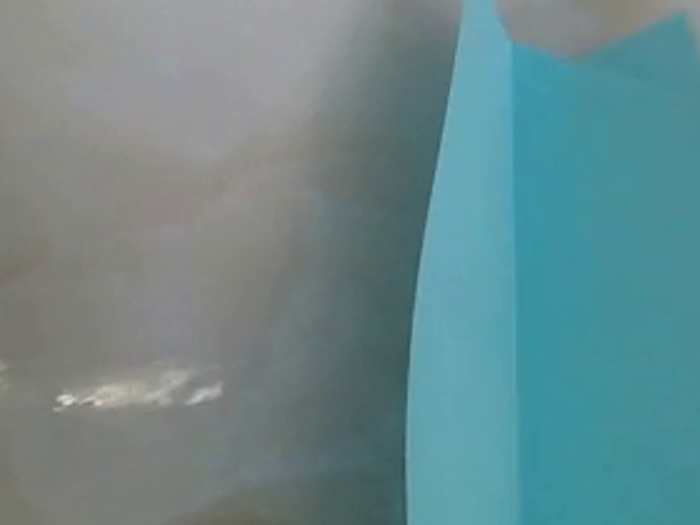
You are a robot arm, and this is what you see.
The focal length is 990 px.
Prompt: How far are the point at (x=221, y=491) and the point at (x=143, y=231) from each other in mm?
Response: 28 mm

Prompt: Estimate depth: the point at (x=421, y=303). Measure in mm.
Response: 114 mm

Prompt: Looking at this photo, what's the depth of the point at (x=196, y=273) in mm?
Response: 103 mm

